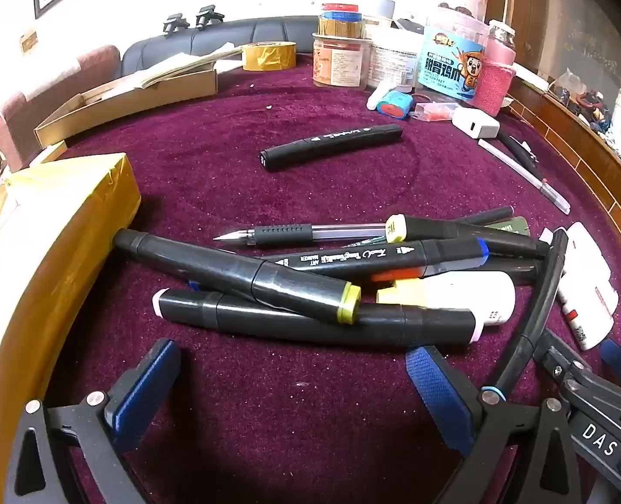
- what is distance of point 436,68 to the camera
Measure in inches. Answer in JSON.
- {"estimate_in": 11.3}
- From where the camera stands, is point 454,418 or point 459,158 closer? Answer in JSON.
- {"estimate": "point 454,418"}
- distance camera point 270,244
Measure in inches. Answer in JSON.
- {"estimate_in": 5.5}
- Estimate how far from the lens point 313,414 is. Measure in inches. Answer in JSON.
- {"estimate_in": 3.7}
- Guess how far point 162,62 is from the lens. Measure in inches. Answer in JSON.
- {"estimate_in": 13.6}
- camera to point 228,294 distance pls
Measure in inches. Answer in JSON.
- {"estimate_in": 4.2}
